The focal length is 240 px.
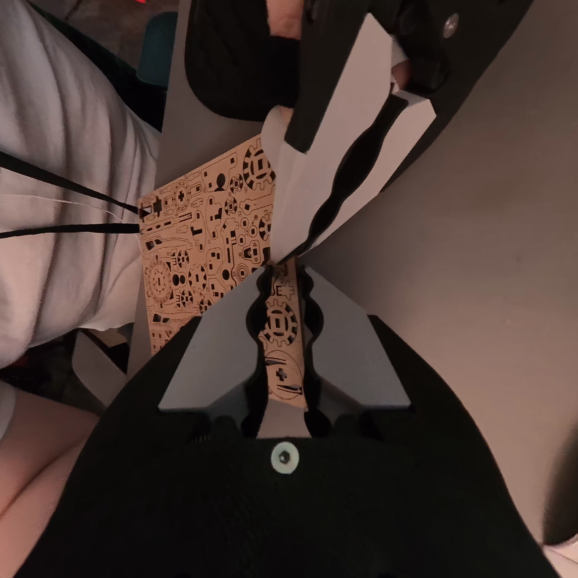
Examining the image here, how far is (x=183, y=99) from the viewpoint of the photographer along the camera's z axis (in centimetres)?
21.0

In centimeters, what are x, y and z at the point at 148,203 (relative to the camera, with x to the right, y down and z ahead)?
(-13.6, -8.2, 23.5)

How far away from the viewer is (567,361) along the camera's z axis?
12.8cm

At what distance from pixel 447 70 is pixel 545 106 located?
73mm

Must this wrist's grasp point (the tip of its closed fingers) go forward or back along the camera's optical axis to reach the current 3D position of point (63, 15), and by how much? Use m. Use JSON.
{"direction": "forward", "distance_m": 1.141}

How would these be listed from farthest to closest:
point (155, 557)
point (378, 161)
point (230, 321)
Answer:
point (378, 161) → point (230, 321) → point (155, 557)

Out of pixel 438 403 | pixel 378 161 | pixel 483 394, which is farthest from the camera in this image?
pixel 483 394

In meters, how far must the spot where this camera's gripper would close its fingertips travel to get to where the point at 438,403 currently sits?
0.107

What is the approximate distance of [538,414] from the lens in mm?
135

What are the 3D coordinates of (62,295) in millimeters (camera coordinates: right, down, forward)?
(-240, 7, 257)

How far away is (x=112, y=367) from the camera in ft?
1.450

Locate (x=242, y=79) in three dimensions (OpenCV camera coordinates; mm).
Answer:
(-32, -145, 169)

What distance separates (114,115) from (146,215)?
136 mm

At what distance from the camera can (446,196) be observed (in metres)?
0.144

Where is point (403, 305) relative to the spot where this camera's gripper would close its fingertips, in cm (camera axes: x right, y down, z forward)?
(7.6, 2.4, 0.4)

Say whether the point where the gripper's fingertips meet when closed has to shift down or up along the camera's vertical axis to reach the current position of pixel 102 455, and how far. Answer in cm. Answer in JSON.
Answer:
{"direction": "down", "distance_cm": 5.0}

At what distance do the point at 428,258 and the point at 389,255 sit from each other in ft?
0.074

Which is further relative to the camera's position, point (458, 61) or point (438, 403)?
point (458, 61)

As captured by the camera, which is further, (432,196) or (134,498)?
(432,196)

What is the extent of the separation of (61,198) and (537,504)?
1.388 feet

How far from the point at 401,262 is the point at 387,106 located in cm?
8.6

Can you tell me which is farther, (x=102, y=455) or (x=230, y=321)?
(x=230, y=321)

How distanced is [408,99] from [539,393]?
16.7 centimetres

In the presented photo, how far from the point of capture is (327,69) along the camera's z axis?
0.248ft

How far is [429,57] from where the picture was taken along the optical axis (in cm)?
9.4

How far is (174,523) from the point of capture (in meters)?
0.042

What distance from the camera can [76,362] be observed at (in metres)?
0.498
